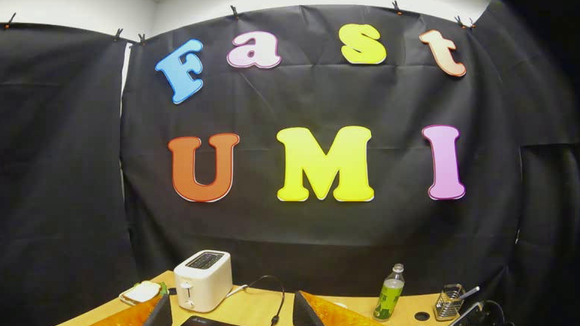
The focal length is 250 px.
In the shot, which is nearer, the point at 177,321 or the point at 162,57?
the point at 177,321

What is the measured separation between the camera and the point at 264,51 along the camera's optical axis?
34.21 inches

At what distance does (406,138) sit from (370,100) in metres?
0.20

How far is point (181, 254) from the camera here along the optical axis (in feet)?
2.68

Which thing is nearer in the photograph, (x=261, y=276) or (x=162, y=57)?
(x=261, y=276)

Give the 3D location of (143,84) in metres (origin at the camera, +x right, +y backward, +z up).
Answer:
(-0.656, -0.928, 0.453)

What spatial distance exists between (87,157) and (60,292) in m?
0.68

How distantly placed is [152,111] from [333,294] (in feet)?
3.67

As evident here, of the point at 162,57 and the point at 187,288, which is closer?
the point at 187,288

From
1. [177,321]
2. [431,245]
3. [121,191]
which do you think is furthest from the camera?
[121,191]

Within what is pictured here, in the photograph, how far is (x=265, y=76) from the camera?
855 mm

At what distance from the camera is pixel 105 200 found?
2.584 ft

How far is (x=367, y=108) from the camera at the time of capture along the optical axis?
805mm

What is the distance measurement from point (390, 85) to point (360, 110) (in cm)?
18.2

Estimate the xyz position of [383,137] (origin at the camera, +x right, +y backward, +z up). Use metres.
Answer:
(0.327, -0.789, 0.108)

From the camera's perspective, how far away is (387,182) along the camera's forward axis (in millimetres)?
769

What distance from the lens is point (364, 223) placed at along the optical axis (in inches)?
30.10

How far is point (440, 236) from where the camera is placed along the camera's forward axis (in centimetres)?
72.5

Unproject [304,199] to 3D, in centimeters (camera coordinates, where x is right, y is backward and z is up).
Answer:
(5.1, -79.3, -13.6)

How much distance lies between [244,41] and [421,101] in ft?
2.41

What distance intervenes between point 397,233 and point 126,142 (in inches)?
46.65

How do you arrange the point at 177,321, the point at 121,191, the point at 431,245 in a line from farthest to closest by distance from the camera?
the point at 121,191
the point at 431,245
the point at 177,321

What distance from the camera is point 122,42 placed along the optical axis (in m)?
0.94
